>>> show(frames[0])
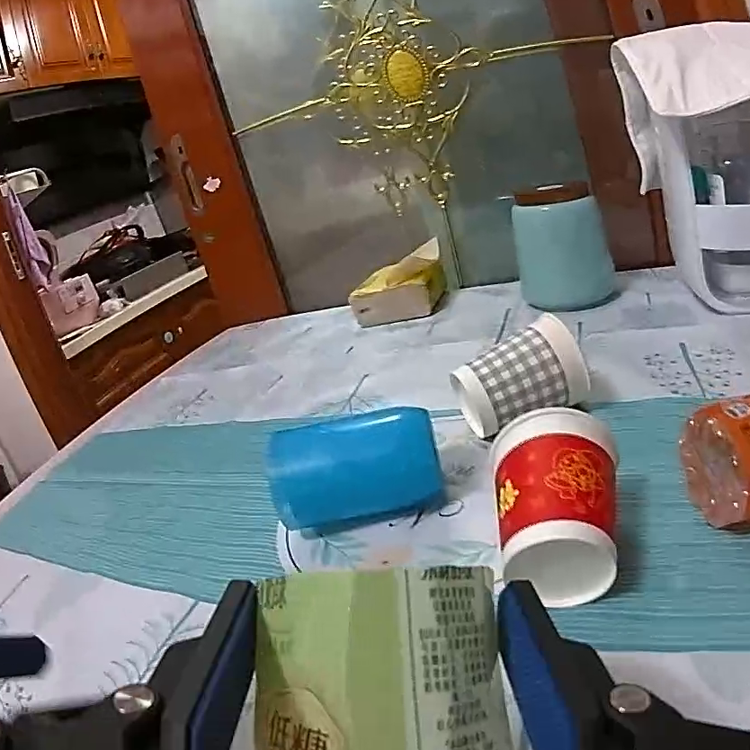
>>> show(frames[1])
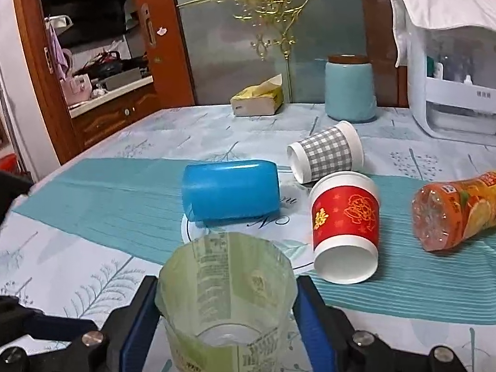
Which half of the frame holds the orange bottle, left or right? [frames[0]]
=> right
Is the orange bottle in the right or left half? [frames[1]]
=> right
